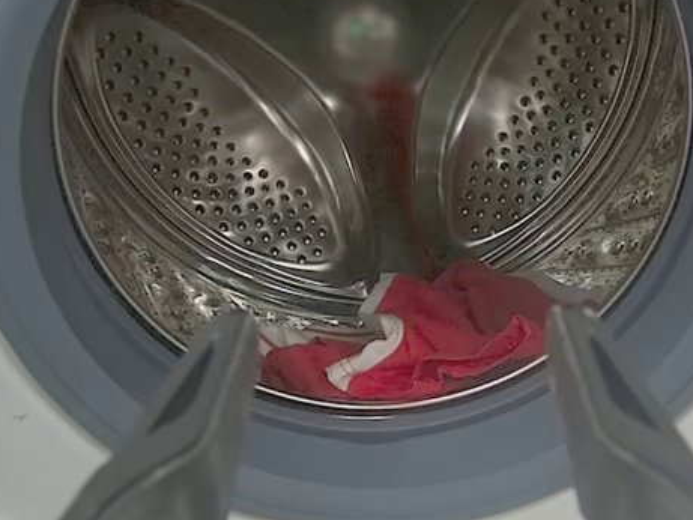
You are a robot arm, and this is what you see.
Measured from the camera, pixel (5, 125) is 28.7 centimeters away.
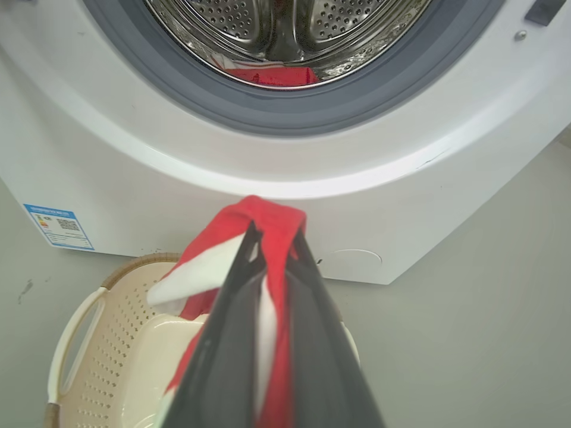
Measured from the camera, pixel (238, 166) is 36.0 centimeters away.
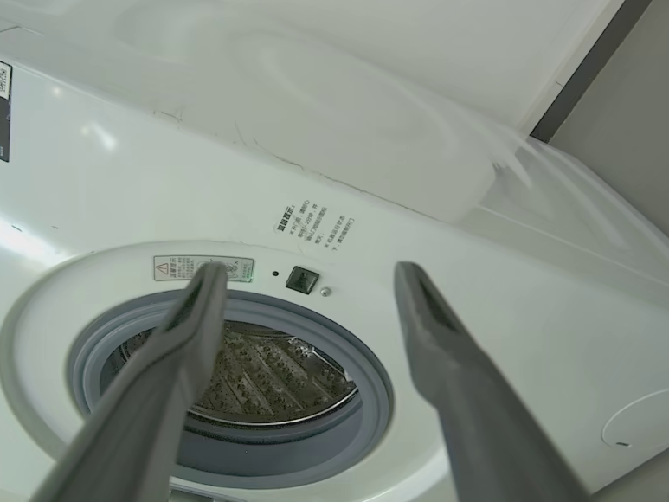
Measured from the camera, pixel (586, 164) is 80.0 centimeters away.
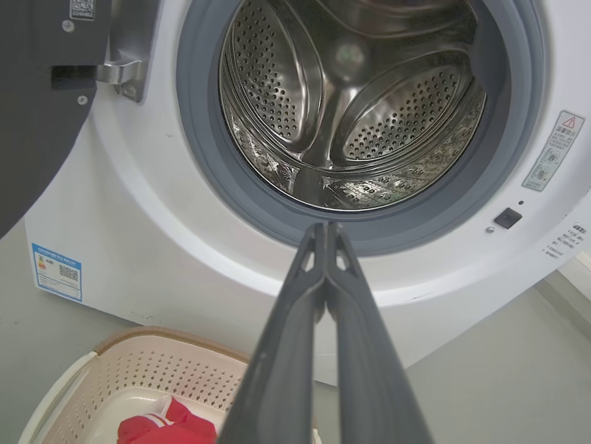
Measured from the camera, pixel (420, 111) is 64.3 centimeters away.
